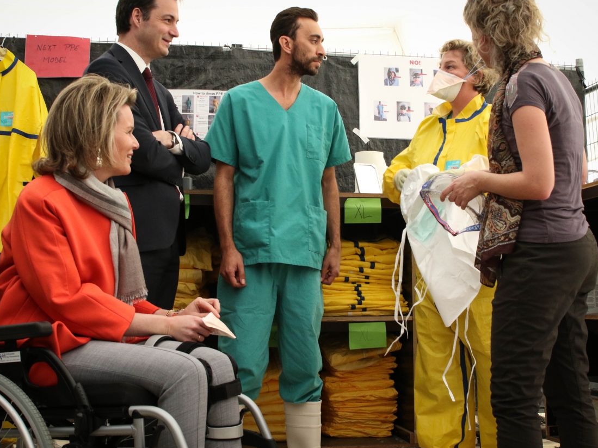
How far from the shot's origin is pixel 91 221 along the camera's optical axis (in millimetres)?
1431

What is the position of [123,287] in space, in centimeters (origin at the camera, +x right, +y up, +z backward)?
(-44, -16, -148)

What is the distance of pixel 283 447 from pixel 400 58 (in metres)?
2.20

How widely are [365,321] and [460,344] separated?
1.36 feet

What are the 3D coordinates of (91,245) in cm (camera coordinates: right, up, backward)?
(-48, -5, -136)

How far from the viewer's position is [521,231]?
1464 mm

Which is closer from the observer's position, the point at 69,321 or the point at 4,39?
the point at 69,321

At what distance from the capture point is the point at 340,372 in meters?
2.62

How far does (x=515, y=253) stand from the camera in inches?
57.7

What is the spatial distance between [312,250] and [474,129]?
0.83 metres

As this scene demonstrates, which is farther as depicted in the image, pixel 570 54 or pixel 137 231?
pixel 570 54

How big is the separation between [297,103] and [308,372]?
102 cm

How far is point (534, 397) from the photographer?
1.40 m

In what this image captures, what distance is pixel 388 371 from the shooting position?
2.67m

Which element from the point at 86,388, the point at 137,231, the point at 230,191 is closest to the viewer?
the point at 86,388

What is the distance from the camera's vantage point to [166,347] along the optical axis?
138 centimetres

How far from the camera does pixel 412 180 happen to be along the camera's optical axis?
2.26 metres

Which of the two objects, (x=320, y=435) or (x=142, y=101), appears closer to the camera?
(x=142, y=101)

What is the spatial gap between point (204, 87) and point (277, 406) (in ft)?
5.63

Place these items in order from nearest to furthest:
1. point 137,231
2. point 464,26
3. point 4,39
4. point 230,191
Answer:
point 137,231, point 230,191, point 4,39, point 464,26

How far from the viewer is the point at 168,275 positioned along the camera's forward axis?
77.2 inches

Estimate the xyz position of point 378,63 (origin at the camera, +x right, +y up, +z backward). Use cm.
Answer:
(45, 92, -337)

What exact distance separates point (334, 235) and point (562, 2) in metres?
2.26
